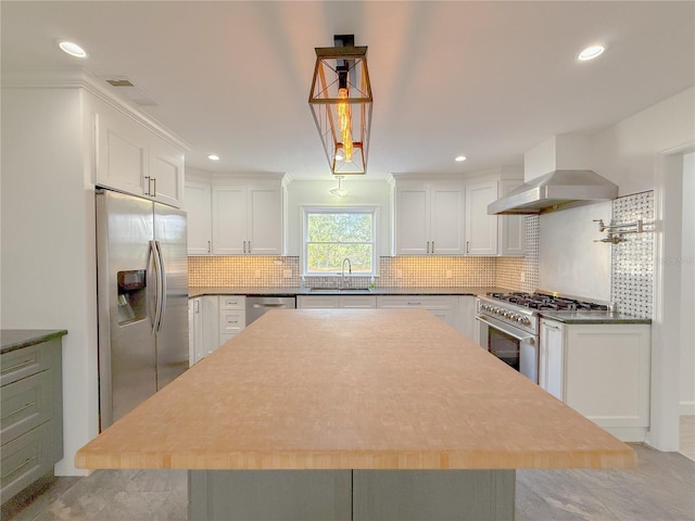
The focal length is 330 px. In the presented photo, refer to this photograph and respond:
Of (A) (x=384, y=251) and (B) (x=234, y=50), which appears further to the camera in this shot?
(A) (x=384, y=251)

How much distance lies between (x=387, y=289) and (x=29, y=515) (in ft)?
11.9

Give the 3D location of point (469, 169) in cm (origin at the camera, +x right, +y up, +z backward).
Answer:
(151, 112, -408)

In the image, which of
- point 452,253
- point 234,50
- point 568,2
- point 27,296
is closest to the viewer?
point 568,2

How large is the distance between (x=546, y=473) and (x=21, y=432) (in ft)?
9.92

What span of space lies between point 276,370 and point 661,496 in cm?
238

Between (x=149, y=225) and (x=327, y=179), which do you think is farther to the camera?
(x=327, y=179)

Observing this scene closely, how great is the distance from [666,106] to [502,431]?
9.03 feet

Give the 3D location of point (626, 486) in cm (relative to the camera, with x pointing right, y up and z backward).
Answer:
(166, -135, -196)

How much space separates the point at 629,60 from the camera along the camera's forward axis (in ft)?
5.80

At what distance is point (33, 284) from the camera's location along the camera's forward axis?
1990mm

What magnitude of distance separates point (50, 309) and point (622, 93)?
12.6 ft

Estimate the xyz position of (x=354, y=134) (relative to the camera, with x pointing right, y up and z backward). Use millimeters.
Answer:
(62, 1109, -2895)

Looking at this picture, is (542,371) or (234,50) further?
(542,371)

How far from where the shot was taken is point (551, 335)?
2.52 meters

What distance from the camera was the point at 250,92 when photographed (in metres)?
2.13

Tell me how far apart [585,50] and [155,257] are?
2957 millimetres

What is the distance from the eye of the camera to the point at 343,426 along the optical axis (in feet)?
2.54

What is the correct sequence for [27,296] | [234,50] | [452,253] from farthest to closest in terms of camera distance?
[452,253], [27,296], [234,50]

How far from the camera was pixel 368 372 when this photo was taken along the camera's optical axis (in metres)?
1.13

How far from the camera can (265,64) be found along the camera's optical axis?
5.93ft

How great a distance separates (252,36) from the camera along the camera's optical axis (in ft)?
5.18

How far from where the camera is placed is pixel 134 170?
244 cm
